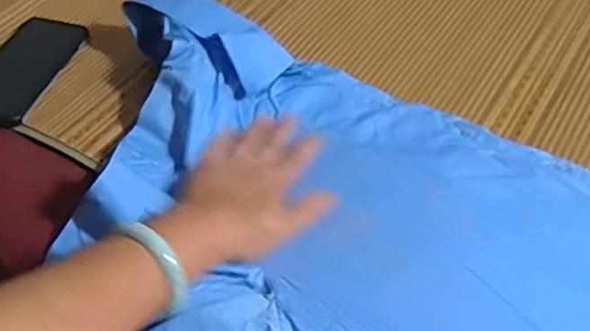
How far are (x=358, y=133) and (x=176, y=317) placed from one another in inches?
9.95

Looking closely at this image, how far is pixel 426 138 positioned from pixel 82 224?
1.047 feet

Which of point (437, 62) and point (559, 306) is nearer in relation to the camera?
point (559, 306)

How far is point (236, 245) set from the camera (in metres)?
0.485

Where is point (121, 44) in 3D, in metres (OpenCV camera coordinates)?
(-0.185, -0.129, 0.653)

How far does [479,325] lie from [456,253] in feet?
0.210

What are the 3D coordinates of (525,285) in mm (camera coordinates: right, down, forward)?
(177, 95, 520)

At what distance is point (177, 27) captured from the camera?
1.908ft

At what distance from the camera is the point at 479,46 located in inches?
27.76

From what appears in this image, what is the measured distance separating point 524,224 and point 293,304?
210 mm

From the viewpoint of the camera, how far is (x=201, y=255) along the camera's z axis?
1.520ft

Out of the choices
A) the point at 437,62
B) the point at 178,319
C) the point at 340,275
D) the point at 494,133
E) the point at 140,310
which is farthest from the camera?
the point at 437,62

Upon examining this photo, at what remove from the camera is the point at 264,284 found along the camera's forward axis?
48.5 cm

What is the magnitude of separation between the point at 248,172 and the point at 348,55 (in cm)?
22.0

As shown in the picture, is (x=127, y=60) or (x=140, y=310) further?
(x=127, y=60)

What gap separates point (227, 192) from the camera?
50.1 cm

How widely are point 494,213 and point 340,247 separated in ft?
0.445

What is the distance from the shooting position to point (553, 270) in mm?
525

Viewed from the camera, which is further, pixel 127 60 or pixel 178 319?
pixel 127 60

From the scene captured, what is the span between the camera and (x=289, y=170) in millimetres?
561

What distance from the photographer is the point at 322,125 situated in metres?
0.608

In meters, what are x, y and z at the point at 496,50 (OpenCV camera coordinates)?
(0.208, -0.120, 0.701)

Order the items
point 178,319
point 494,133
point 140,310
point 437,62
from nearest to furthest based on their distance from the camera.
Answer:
point 140,310
point 178,319
point 494,133
point 437,62
